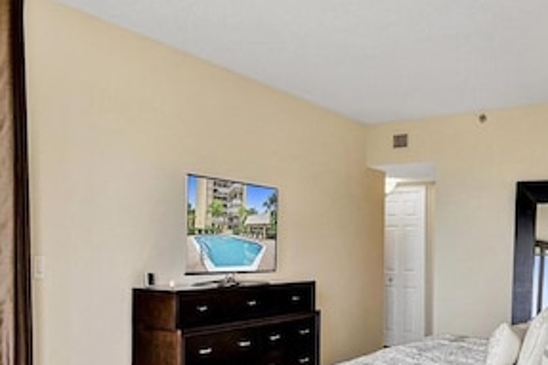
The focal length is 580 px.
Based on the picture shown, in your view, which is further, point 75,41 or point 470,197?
point 470,197

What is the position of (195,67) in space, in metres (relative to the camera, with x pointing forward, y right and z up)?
(4.16, -0.51, 0.76)

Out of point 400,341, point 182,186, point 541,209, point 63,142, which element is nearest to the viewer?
point 63,142

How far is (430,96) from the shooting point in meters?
4.84

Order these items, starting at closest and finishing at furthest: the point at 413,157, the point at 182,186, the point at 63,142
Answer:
the point at 63,142 < the point at 182,186 < the point at 413,157

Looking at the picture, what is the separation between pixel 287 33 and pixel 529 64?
170 centimetres

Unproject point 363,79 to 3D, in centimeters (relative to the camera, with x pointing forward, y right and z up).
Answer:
(446, 70, 77)

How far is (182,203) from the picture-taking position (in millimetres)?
3929

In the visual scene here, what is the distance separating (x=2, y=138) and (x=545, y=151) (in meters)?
4.07

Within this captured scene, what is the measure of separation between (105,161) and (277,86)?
175 centimetres

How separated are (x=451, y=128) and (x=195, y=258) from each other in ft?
9.27

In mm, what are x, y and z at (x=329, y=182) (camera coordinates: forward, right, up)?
(5409, 535, -15)

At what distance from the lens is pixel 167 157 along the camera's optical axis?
3.89 meters

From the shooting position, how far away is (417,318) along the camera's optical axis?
692cm

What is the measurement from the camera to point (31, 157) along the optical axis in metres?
3.18

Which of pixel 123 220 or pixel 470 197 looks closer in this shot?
pixel 123 220

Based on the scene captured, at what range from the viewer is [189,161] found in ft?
13.3

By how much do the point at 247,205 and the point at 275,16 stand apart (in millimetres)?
1495

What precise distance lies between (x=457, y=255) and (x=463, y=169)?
0.80 meters

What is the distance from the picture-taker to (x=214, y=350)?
3492 mm

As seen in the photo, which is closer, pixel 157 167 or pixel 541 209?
pixel 157 167

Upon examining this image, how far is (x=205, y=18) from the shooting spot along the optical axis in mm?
3445

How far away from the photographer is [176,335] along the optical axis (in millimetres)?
3316
